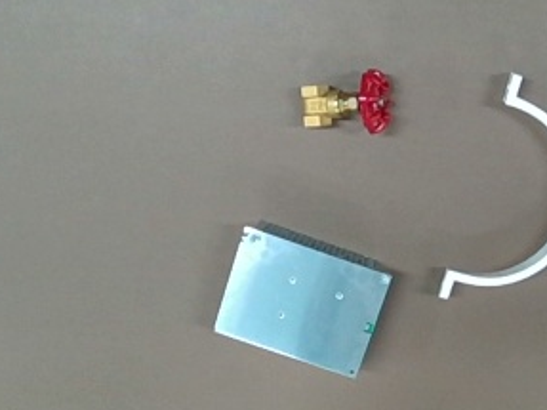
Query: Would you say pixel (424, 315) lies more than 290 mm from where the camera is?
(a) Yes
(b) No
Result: (a) Yes
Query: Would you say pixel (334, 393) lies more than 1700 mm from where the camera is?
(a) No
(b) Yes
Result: (a) No
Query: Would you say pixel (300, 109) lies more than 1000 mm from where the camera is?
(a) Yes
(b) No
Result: (b) No
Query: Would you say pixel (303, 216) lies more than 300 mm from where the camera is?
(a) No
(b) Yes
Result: (b) Yes
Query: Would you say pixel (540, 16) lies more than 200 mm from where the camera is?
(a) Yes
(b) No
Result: (a) Yes
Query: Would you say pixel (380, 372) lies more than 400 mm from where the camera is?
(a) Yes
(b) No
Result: (a) Yes
